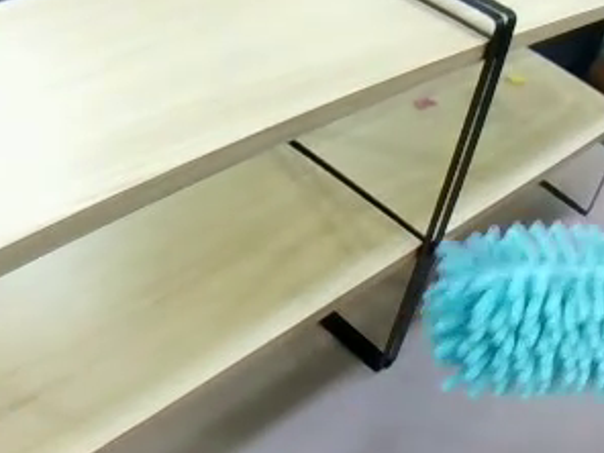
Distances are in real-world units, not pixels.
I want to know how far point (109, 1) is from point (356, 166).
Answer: I get 0.28 m.
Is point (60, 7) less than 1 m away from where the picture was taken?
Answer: Yes.
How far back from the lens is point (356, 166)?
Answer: I'd say 0.64 m.
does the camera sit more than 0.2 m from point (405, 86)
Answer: Yes.
